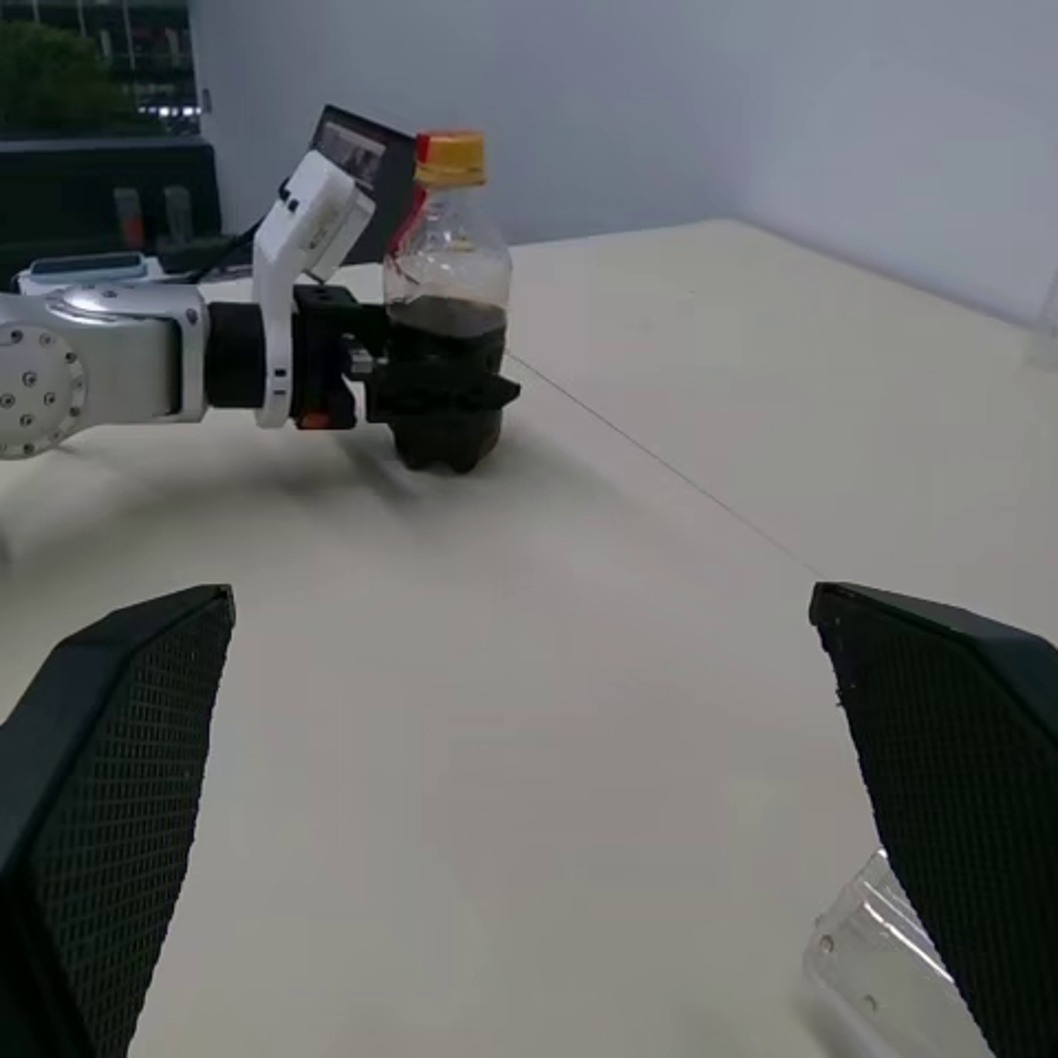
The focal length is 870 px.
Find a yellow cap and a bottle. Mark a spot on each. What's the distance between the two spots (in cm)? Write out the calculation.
Yellow cap: at (450, 153), depth ≈ 37.4 cm
Bottle: at (450, 258), depth ≈ 38.5 cm
Gap in the image plane ≈ 4.3 cm
Depth gap = 38.5 - 37.4 = 1.1 cm
Distance = √(gap in the image plane² + depth gap²) = √(4.3² + 1.1²) = 4.4 cm
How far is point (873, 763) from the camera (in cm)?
8.9
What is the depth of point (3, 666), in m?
0.310
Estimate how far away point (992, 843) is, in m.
0.070
